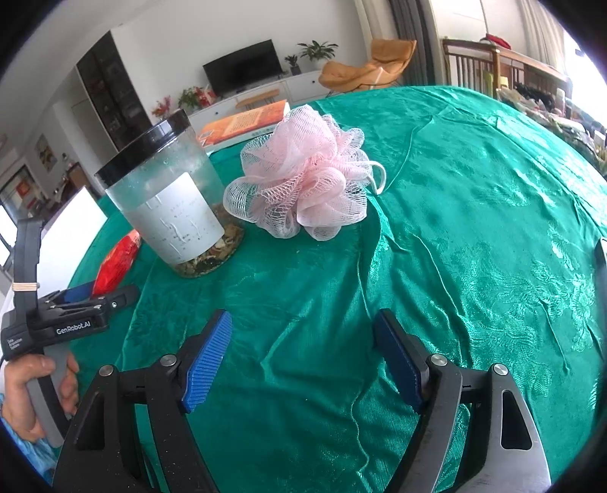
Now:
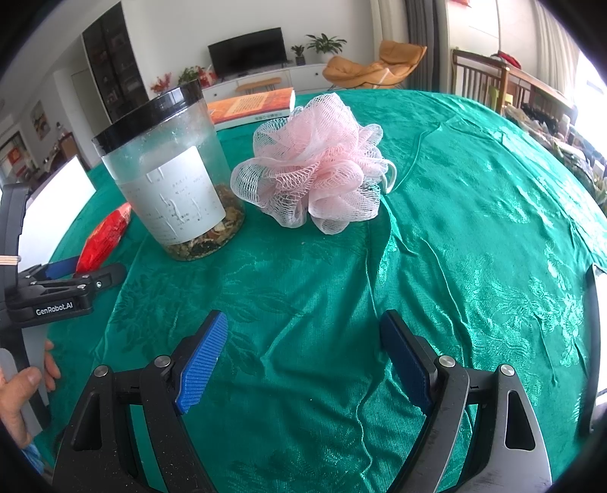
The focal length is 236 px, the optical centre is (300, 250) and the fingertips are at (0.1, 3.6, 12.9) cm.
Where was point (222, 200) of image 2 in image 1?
[220, 218]
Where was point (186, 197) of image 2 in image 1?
[184, 220]
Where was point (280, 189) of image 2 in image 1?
[269, 203]
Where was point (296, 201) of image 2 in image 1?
[284, 212]
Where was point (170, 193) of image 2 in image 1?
[169, 217]
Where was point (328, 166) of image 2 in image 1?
[312, 175]
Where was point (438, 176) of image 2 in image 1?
[431, 169]
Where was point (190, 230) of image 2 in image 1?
[192, 249]
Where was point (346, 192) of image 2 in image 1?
[332, 198]
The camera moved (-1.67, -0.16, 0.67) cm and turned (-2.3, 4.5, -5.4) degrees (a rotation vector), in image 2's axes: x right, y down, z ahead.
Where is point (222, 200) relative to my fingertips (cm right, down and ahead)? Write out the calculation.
Same point in image 1: (220, 218)
Lens distortion: small
With the camera's turn undone = (220, 218) rotated by (2.3, -4.5, 5.4) degrees = (202, 199)
Parallax in x = 202 - 222 = -20 px
Pixels from centre = 202 - 300 = -98 px
Depth = (focal length · move right - pixels from centre · move ahead) / parallax = (236 · (-1.67) - (-98) · 0.67) / (-20) = (-394.12 - (-65.66)) / (-20) = -328.46 / (-20) = 16.4 cm
Right of the camera ≈ -5.8 cm
Down from the camera ≈ -3.7 cm
Offset = (right, down, depth) - fingertips = (-5.8, -3.7, 16.4) - (0.1, 3.6, 12.9) = (-5.9, -7.3, 3.5) cm
Between the fingers? no
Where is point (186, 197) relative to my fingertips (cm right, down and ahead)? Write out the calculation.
Same point in image 1: (184, 220)
Lens distortion: significant, but it mostly cancels in the depth
With the camera's turn undone = (184, 220) rotated by (2.3, -4.5, 5.4) degrees = (163, 197)
Parallax in x = 163 - 186 = -23 px
Pixels from centre = 163 - 300 = -137 px
Depth = (focal length · move right - pixels from centre · move ahead) / parallax = (236 · (-1.67) - (-137) · 0.67) / (-23) = (-394.12 - (-91.79)) / (-23) = -302.33 / (-23) = 13.1 cm
Right of the camera ≈ -7.1 cm
Down from the camera ≈ -3.3 cm
Offset = (right, down, depth) - fingertips = (-7.1, -3.3, 13.1) - (0.1, 3.6, 12.9) = (-7.2, -6.9, 0.2) cm
Between the fingers? no
